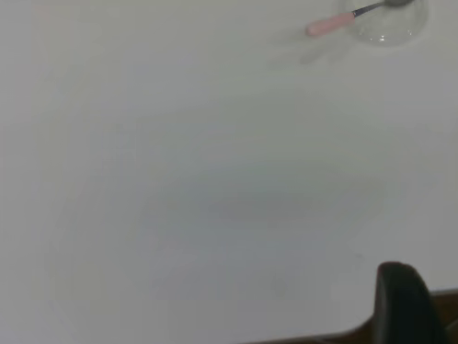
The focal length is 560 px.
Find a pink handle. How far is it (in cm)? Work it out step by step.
Pixel: (323, 27)
Edges: (306, 32), (353, 16)
Apparent span = √((353 − 306)² + (32 − 16)²) = 50 px
Real span ≈ 5.1 cm
Depth = focal length × real span / apparent span = 560 × 5.1 / 50 = 57.1 cm
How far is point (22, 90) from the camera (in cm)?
55.2
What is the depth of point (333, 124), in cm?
52.9
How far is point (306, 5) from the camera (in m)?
0.59
